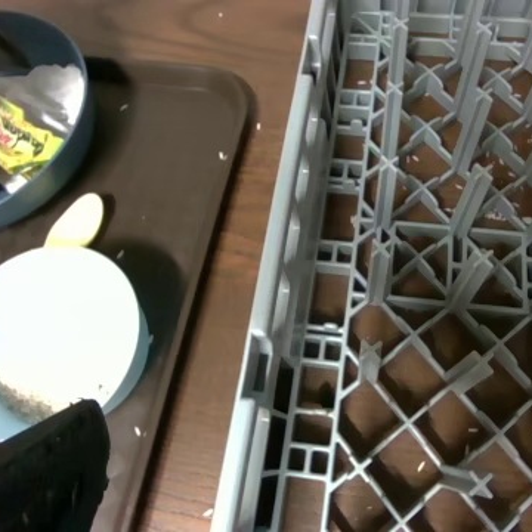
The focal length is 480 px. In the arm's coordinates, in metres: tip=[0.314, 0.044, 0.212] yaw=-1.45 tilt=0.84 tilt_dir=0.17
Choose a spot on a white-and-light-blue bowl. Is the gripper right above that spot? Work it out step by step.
White-and-light-blue bowl: at (53, 300)
Where the gripper would land: (353, 463)
Error right in the picture: about -0.201 m
Error up in the picture: about 0.099 m
Picture right, in the arm's axes = (cos(yaw), sin(yaw)) = (cos(-1.45), sin(-1.45)) = (0.121, -0.993)
Picture up, in the arm's axes = (-sin(yaw), cos(yaw)) = (0.993, 0.121)
Move = error right * picture right + error up * picture up = -0.201 * (0.121, -0.993) + 0.099 * (0.993, 0.121) = (0.074, 0.212) m
Goal = tip + move = (0.314, 0.044) + (0.074, 0.212) = (0.388, 0.256) m
Distance to move = sqrt(0.074^2 + 0.212^2) = 0.225 m
Lined up (within 0.02 m)? 0.225 >= 0.02, so no
